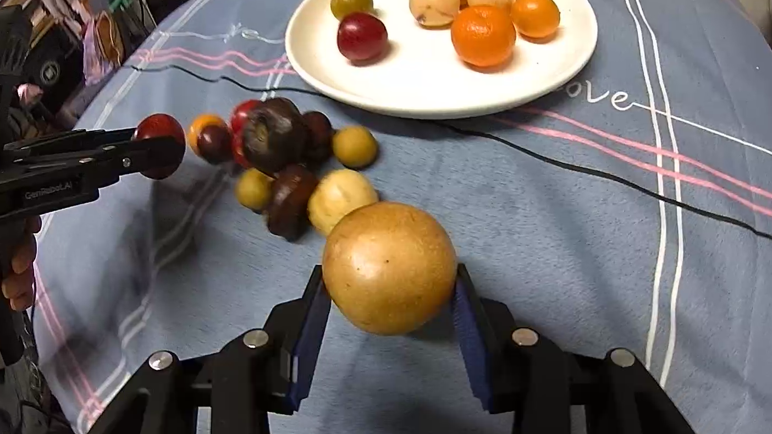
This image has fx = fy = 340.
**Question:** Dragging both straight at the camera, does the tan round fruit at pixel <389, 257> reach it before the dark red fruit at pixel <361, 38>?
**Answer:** yes

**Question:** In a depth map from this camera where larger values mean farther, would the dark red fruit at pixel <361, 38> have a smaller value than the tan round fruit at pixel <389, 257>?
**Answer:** no

